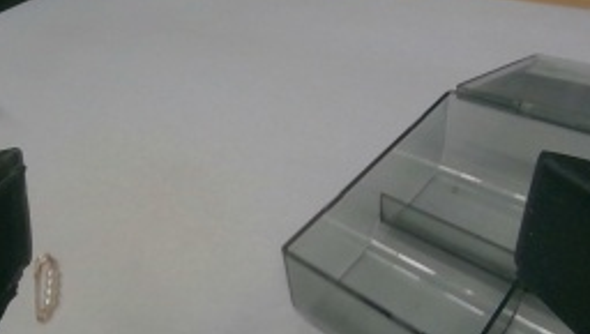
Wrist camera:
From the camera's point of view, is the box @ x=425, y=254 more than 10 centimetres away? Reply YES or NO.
YES.

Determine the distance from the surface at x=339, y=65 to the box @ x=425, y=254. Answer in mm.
Best guess: 176 millimetres.

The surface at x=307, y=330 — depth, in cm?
20.6 centimetres or so.

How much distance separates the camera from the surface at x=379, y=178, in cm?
Around 21.6 centimetres.

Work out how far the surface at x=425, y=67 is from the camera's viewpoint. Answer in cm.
It's 35.0 centimetres away.

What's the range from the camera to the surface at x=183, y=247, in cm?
Close to 24.2 centimetres.

